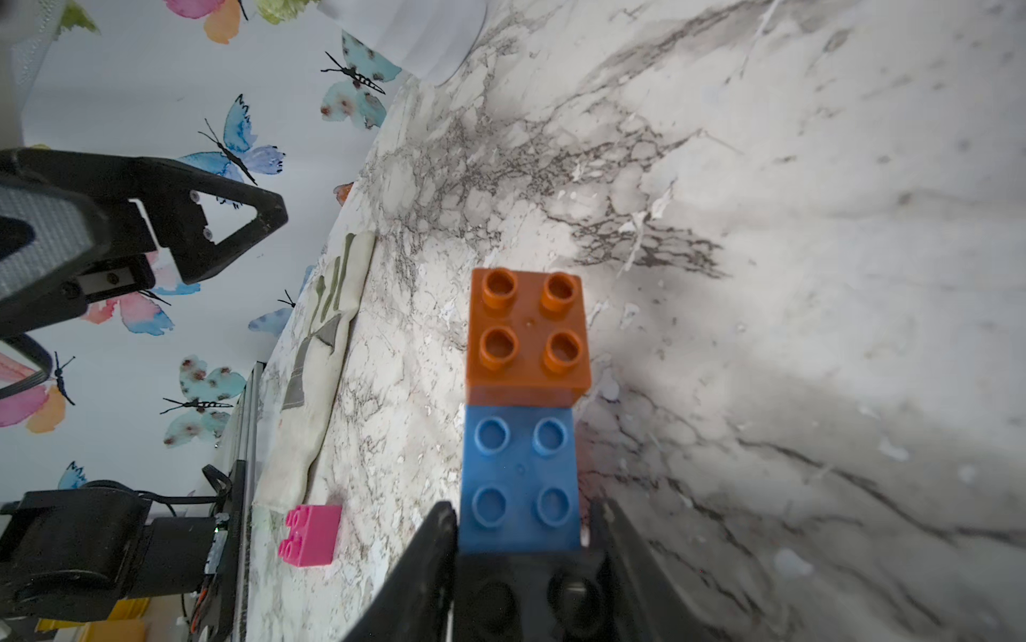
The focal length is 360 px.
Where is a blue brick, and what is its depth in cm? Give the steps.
Location: (518, 493)
Endpoints: (462, 479), (576, 479)
Size in the image = 576 - 462 = 114 px
True size ≈ 2.4 cm
Distance from the camera = focal length * true size / size in the image = 360 * 2.4 / 114 = 7.6 cm
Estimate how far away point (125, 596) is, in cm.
30.8
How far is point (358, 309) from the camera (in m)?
0.339
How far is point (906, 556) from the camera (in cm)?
7.0
